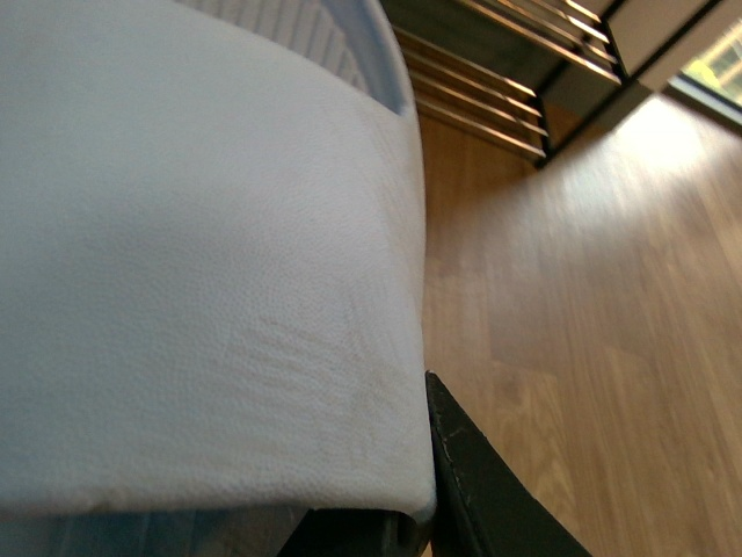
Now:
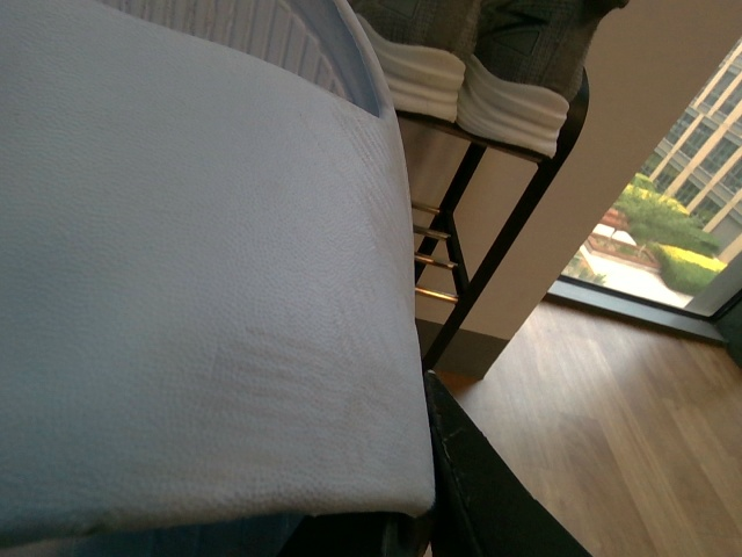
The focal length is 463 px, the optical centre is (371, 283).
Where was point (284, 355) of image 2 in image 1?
moved
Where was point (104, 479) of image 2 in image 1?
moved
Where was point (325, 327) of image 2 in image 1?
moved
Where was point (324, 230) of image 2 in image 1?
moved
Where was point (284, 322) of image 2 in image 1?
moved
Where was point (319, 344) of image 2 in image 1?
moved
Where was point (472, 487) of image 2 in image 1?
on the gripper
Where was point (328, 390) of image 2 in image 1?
moved
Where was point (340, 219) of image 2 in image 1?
moved
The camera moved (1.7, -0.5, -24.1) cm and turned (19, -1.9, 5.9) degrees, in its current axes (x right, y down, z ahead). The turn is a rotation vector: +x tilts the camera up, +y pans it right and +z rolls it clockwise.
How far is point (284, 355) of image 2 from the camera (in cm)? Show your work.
Same point in image 1: it moved, so can't triangulate
Depth ≈ 6.1 cm
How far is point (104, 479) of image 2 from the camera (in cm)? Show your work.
Same point in image 1: it moved, so can't triangulate
Depth ≈ 6.2 cm
